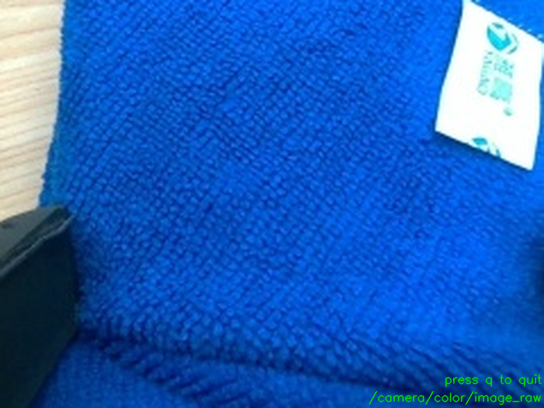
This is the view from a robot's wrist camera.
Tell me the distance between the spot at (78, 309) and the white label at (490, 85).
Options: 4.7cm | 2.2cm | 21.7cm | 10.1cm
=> 10.1cm
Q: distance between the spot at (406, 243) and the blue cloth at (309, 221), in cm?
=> 1.9cm
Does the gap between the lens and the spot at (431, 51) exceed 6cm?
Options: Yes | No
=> Yes
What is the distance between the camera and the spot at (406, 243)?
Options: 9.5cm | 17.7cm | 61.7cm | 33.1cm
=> 9.5cm
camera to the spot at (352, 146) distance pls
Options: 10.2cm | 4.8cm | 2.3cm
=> 10.2cm
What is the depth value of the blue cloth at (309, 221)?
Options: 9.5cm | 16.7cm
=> 9.5cm
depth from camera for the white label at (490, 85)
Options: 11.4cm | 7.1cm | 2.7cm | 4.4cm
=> 11.4cm
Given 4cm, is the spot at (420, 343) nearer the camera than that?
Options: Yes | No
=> No
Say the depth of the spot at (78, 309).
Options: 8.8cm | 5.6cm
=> 8.8cm
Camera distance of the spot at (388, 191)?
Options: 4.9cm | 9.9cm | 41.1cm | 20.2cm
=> 9.9cm
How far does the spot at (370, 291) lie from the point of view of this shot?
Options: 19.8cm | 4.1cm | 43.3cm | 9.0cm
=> 9.0cm
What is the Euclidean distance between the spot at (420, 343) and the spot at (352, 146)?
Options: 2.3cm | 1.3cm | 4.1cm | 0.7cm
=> 4.1cm
